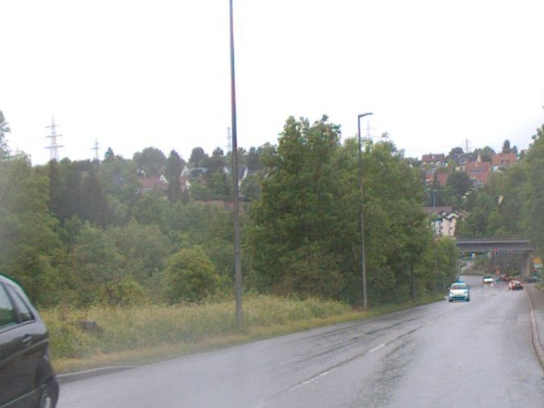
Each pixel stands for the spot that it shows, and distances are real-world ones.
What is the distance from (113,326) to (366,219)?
4078cm

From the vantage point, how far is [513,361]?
78.9 ft

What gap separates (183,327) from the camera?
32438 mm

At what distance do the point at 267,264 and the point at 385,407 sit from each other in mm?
52643

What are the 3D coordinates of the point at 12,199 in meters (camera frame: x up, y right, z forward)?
(0.19, -12.25, 62.47)

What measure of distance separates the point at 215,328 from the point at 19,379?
24.7 m

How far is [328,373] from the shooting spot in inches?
862

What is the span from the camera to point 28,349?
1096 centimetres

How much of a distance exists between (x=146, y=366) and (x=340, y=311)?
35.2m

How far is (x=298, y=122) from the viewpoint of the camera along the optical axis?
69.4m

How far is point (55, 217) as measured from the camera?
221ft

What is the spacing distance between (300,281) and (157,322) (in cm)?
3554

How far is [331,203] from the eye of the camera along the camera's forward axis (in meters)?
67.3

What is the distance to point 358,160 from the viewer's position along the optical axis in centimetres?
7674

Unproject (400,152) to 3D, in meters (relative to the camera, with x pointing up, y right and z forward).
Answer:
(3.00, 7.88, 79.63)

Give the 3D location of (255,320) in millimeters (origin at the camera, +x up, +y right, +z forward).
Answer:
(-3581, -554, 41825)

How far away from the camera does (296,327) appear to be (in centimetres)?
4482
